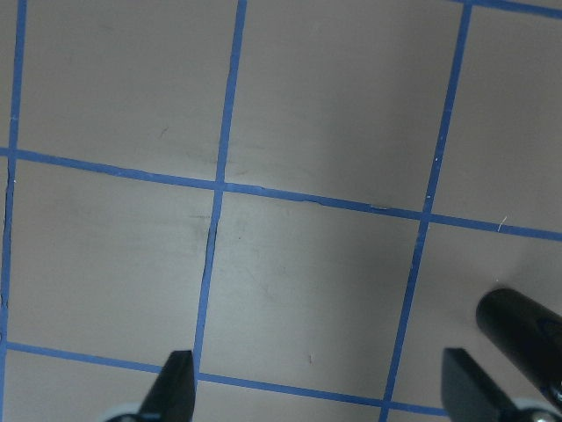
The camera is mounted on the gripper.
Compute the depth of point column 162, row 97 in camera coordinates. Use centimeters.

45.4 centimeters

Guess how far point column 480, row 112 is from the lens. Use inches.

17.7 inches

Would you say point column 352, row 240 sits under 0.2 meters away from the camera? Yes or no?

no

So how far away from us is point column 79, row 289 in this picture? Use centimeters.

48.8 centimeters

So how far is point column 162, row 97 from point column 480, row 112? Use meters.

0.354 meters

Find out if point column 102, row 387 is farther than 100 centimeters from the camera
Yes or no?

no

